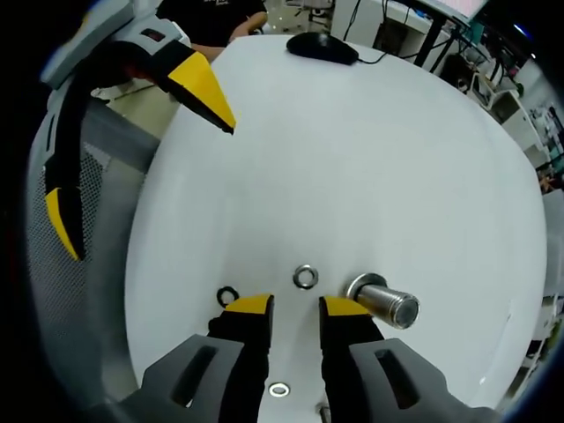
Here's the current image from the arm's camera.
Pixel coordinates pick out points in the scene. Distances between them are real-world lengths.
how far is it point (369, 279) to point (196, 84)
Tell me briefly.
Straight-line distance, point (369, 279) to point (196, 84): 15.6 centimetres.

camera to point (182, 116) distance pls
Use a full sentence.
From where the picture was taken, point (182, 116) is about 17.7 centimetres away.

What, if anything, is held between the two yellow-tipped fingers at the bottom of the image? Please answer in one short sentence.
The fingers are open and are not holding anything.

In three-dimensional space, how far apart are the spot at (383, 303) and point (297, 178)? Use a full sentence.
The spot at (383, 303) and point (297, 178) sit about 11.4 centimetres from each other.

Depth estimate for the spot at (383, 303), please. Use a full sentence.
The image puts the spot at (383, 303) at a depth of 8.0 centimetres.

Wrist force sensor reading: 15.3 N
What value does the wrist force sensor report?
15.3 N

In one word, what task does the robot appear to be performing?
Assembly

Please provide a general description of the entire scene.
Two black grippers with yellow fingertips are positioned over a white, rounded tabletop, one at the bottom of the image and another at the upper left. Several small ring-shaped parts and a metallic bolt-like part lie on the table. A computer mouse, cables and other equipment are visible towards the top and in the background.

